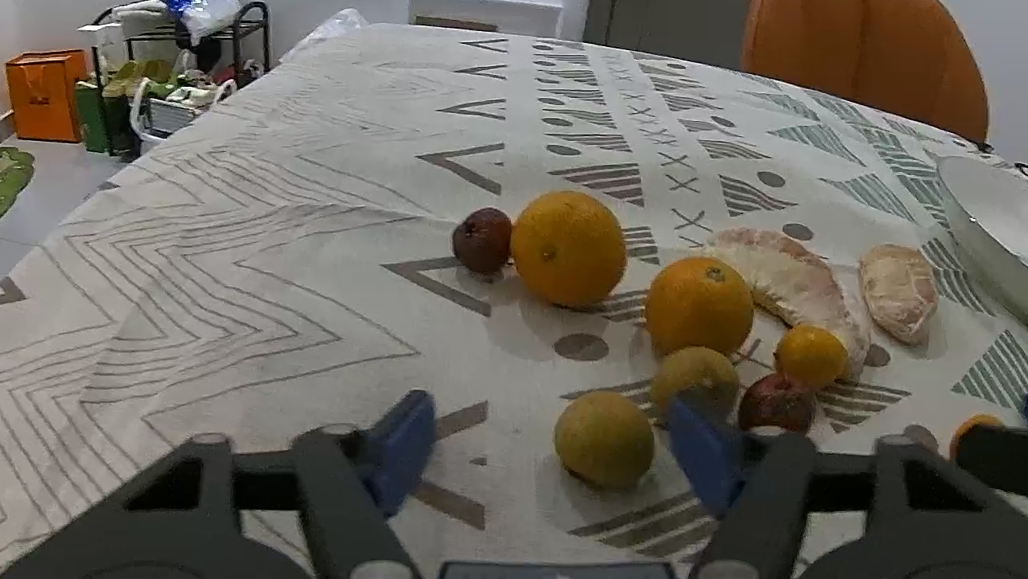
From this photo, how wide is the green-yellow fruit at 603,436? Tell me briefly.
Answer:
Roughly 28 mm.
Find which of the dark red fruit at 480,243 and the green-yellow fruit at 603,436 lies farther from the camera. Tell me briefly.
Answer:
Farther: the dark red fruit
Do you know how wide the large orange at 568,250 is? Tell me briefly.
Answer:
Approximately 41 mm.
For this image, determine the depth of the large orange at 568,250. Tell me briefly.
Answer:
Looks like 204 mm.
